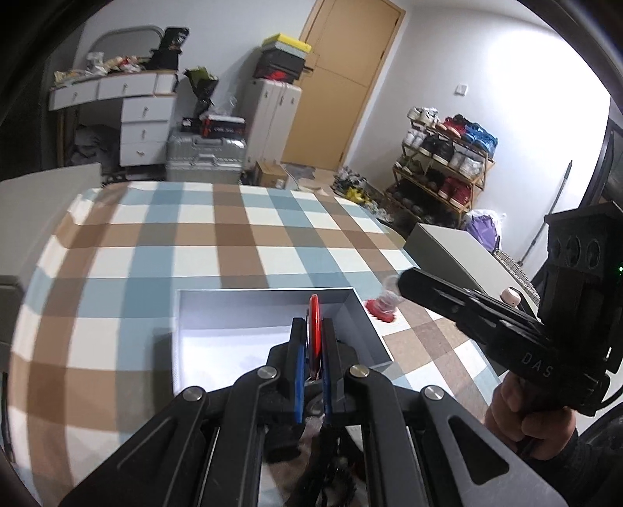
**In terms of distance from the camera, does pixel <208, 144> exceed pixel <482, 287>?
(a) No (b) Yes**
(b) Yes

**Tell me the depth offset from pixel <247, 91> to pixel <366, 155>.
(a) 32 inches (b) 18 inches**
(a) 32 inches

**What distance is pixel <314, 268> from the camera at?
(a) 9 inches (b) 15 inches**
(b) 15 inches

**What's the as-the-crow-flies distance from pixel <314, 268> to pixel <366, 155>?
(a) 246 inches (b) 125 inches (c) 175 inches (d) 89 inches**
(d) 89 inches

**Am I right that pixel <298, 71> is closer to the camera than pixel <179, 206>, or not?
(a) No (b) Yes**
(a) No

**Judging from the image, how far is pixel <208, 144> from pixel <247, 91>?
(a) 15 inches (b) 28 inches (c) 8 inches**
(b) 28 inches

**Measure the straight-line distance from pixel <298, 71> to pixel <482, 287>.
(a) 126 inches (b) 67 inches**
(b) 67 inches

